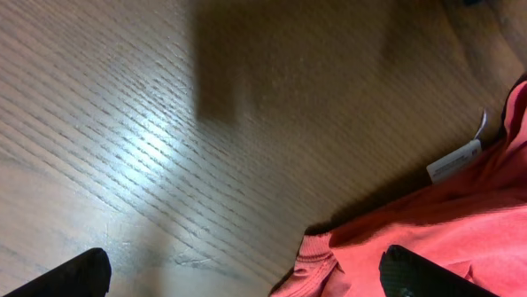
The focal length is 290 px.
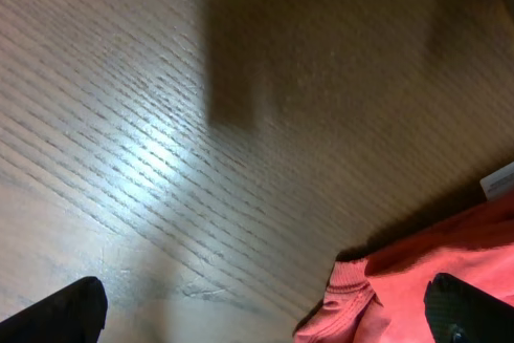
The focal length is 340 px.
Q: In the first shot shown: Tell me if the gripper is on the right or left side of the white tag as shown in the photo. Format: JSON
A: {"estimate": "left"}
